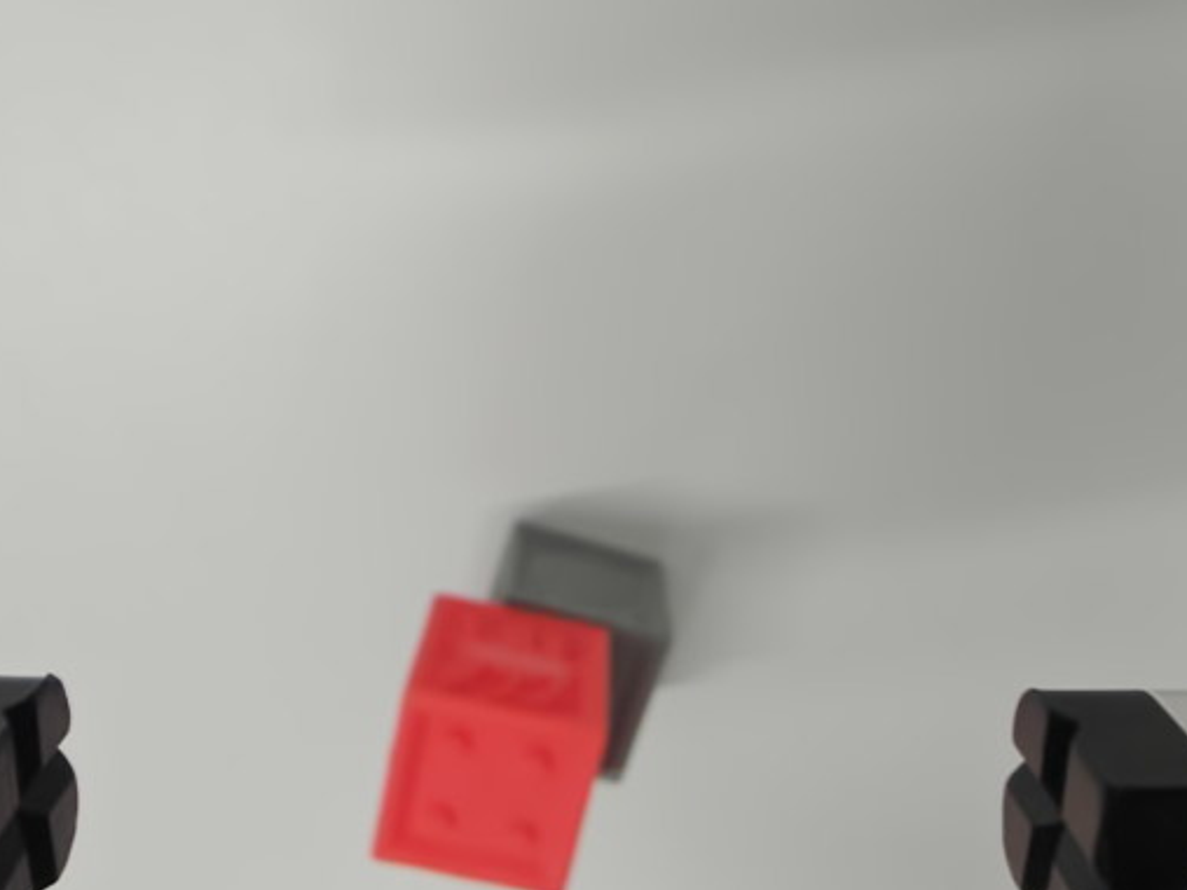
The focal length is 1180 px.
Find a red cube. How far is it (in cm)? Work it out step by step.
Location: (502, 736)
Edges: (471, 877), (526, 611)
Size in pixels = sqrt((526 - 471)**2 + (877 - 611)**2) = 272 px
Real size ~ 7.3 cm
Depth = focal length * real size / size in pixels = 1180 * 7.3 / 272 = 31.7 cm
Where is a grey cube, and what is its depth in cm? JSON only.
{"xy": [553, 572], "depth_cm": 37.8}
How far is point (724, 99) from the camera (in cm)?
35.7
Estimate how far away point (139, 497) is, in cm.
40.3
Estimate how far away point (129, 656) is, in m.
0.423
